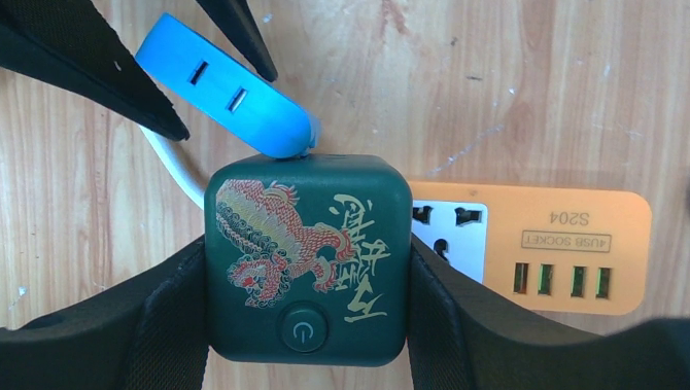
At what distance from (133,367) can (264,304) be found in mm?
44

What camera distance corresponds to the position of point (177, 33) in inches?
4.62

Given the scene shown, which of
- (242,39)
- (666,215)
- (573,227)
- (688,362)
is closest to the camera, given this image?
(688,362)

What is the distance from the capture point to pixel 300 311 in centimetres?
11.9

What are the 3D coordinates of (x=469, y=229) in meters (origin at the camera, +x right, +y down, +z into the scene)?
(0.049, 0.014, 0.180)

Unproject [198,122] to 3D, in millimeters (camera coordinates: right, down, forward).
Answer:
(-70, -34, 207)

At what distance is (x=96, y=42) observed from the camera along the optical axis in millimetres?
140

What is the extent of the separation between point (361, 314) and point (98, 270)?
16.3 centimetres

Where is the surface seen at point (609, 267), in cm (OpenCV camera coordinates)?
(10.5, 2.8, 17.9)

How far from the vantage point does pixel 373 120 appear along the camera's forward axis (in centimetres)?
20.3

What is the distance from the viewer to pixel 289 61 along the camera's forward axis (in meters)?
0.201

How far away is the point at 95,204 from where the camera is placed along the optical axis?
0.708 ft

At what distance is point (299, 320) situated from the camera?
12.0 cm

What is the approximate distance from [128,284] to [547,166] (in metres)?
0.176

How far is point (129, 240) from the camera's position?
21.7cm

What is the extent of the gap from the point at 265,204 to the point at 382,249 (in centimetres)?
3.3

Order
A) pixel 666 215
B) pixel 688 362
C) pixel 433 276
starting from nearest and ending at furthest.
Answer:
pixel 688 362 < pixel 433 276 < pixel 666 215

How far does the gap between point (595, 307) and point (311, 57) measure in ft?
0.524

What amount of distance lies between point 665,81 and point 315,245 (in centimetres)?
17.5

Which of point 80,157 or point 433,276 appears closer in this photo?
point 433,276

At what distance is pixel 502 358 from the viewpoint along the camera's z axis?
6.3 cm

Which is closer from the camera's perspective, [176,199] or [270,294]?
[270,294]

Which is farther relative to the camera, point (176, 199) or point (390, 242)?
point (176, 199)
